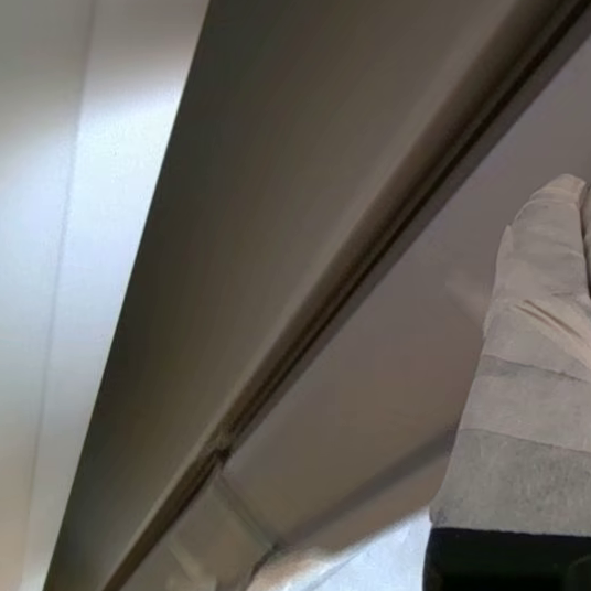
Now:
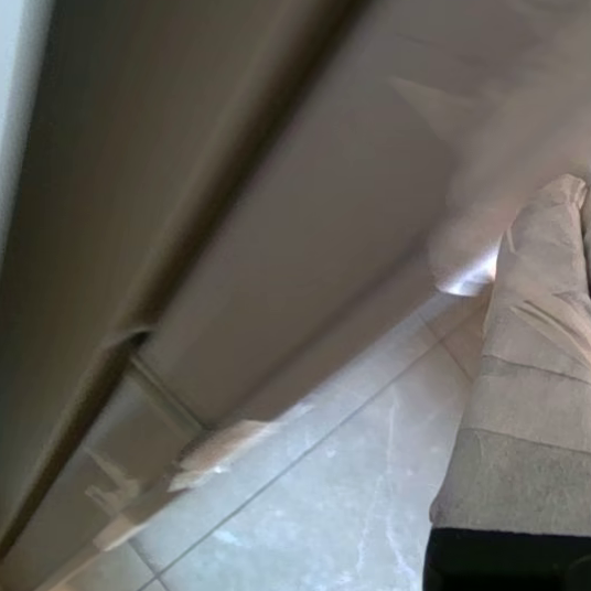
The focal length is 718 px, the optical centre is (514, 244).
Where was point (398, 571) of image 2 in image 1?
out of view
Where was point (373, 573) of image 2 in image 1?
out of view
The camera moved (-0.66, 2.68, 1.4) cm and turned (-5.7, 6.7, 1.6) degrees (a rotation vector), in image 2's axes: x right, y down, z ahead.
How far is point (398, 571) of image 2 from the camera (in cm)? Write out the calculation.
In image 1: out of view, so can't triangulate
Depth by eye ≈ 107.3 cm
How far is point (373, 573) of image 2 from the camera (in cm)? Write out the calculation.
In image 1: out of view, so can't triangulate
Depth by eye ≈ 105.1 cm
